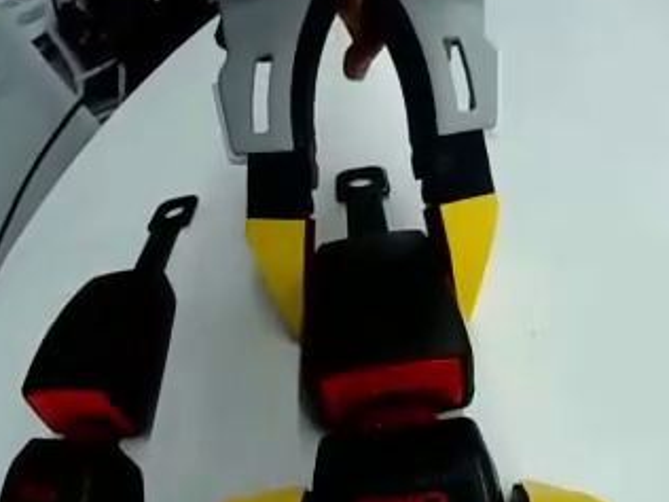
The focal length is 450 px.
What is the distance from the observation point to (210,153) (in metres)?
0.310

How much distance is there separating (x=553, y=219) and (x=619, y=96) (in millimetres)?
201

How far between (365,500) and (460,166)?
0.110m

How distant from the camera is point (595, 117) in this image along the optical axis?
0.905ft

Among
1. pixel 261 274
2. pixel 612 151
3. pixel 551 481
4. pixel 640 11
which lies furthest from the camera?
pixel 640 11

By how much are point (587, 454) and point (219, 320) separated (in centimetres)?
15.3

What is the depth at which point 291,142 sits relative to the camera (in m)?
0.146

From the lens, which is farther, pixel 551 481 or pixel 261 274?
pixel 261 274

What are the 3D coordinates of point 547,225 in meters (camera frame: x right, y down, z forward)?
(0.101, -0.014, 0.198)

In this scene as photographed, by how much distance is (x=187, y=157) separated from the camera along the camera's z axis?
31.2 centimetres

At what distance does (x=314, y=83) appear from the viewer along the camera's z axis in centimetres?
15.3

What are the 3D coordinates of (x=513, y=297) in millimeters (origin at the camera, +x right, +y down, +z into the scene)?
(72, 18, 170)

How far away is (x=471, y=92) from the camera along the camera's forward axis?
143 millimetres

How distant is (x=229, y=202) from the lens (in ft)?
0.839

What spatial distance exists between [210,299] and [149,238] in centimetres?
6.9

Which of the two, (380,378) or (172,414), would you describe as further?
(172,414)

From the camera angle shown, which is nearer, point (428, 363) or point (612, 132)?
point (428, 363)

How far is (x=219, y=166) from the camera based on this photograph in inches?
11.46

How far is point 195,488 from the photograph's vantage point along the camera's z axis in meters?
0.132

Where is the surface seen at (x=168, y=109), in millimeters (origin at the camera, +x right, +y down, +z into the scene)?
(-167, -142, 409)

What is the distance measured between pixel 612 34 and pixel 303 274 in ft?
1.820

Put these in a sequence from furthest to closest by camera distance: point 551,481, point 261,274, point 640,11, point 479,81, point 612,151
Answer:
point 640,11, point 612,151, point 261,274, point 479,81, point 551,481

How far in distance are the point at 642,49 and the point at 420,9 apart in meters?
0.464
